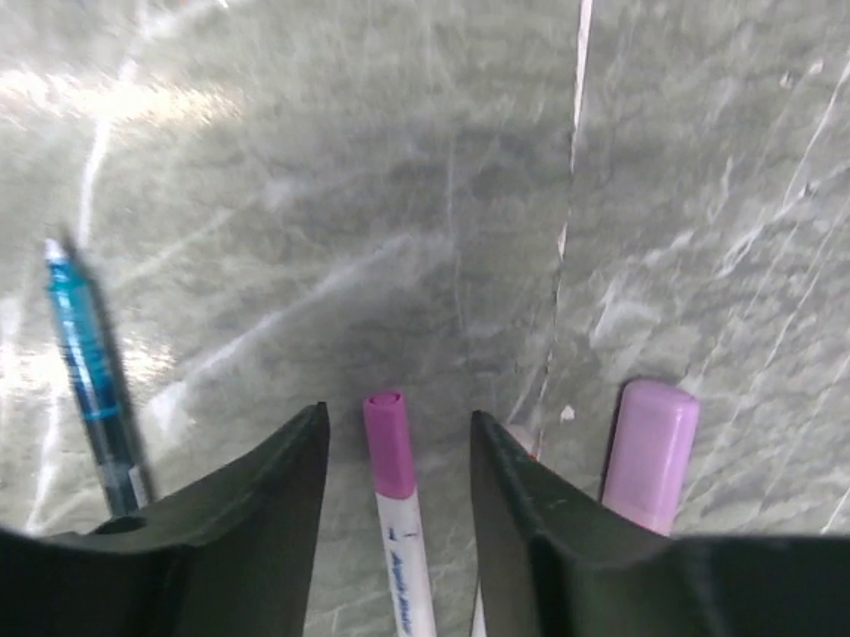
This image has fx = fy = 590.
> If someone accidentally deleted half the image and the lilac cap @ x=658, y=413 vanished, which half went, right or left?
Right
> If you reflected this image in a mirror held along its side edge, would the reflection show the lilac cap @ x=658, y=413 to the right or left of the short lilac-pink pen cap @ x=384, y=410?
Left
